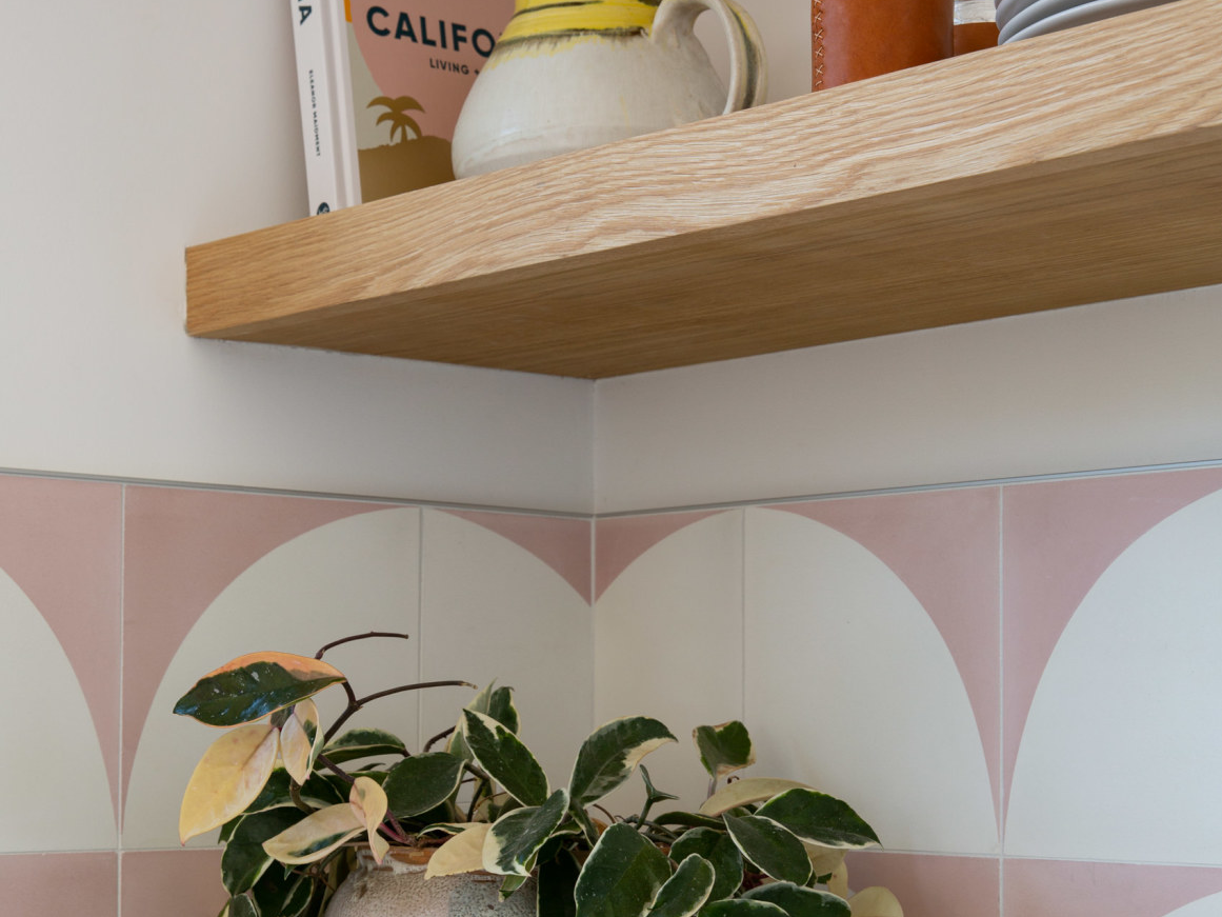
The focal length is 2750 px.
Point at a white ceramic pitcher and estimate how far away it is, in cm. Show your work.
Pixel: (601, 65)
Opposite edges: (463, 110), (748, 18)
Size in pixels = √((748 - 463)² + (110 - 18)²) = 299 px
Physical size ≈ 16.5 cm
Depth = focal length · physical size / size in pixels = 2750 · 16.5 / 299 = 151.8 cm
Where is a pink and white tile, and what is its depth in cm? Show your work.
Pixel: (1163, 668)
Opposite edges: (1160, 859), (1166, 474)
Size in pixels = √((1166 - 1160)² + (859 - 474)²) = 385 px
Physical size ≈ 20.9 cm
Depth = focal length · physical size / size in pixels = 2750 · 20.9 / 385 = 149.3 cm
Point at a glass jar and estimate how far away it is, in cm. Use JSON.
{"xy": [979, 3], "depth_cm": 144.6}
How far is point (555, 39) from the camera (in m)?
1.52
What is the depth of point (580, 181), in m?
1.38
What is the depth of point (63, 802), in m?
1.54
